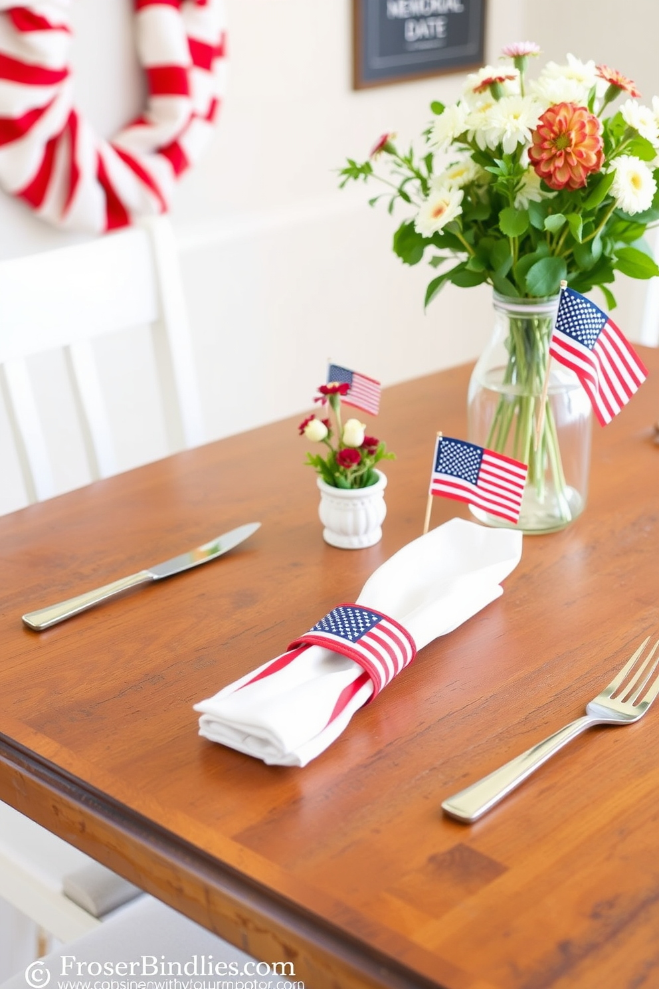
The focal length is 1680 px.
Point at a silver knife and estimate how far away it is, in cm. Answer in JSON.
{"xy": [139, 577], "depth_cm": 120.1}
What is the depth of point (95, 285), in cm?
152.0
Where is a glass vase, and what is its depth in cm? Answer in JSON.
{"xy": [521, 413], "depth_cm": 126.0}
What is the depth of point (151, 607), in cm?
117.8
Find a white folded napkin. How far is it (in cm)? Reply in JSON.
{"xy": [337, 681], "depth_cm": 102.8}
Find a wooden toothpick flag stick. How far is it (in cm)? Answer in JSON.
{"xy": [545, 387], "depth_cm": 121.4}
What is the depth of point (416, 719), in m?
1.04
